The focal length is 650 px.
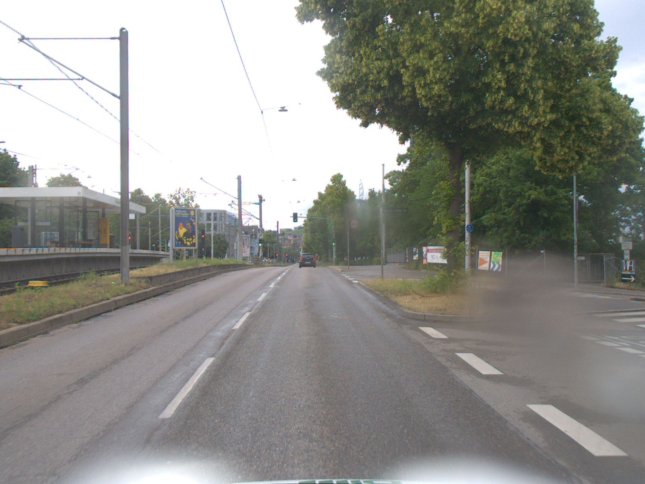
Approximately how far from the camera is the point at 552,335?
1120cm

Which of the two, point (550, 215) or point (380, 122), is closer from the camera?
point (380, 122)

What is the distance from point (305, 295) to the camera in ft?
62.6

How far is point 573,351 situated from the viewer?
943cm

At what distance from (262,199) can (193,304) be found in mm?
61400

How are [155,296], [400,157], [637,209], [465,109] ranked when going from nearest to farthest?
[465,109] < [155,296] < [637,209] < [400,157]

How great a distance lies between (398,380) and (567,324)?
7.10 metres

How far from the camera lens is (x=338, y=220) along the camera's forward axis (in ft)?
262

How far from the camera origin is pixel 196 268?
2880 cm

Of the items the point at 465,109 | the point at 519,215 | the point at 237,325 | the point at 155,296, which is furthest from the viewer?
the point at 519,215

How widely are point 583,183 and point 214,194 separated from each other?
30618 millimetres

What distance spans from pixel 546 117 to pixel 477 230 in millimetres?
25731

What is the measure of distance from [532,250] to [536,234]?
1.07 m

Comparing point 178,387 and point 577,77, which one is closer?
point 178,387

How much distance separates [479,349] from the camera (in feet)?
30.9

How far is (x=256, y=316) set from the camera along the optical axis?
1349cm

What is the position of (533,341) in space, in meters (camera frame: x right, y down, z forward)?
(3.32, 1.50, 10.27)

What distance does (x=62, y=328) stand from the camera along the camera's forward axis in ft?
38.1

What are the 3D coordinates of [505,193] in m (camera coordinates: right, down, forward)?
(9.73, -2.44, 34.74)

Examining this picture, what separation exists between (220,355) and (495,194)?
3319cm

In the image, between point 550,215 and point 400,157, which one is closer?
point 550,215

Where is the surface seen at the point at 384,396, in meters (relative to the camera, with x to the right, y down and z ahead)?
(0.59, 1.42, 6.27)

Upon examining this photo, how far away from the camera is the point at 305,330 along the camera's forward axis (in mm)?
11258
